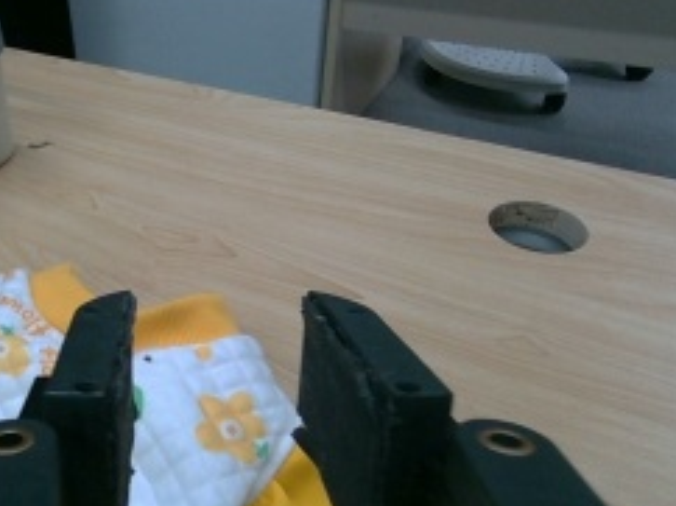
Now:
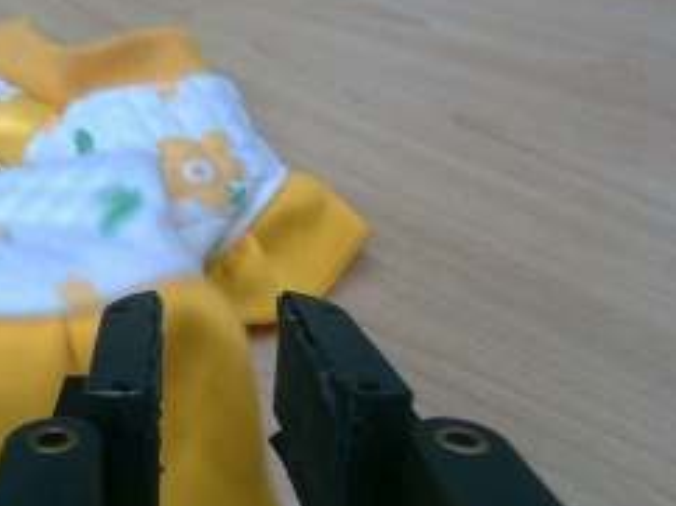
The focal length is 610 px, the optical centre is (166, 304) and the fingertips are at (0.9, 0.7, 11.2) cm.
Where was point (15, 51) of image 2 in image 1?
[63, 299]
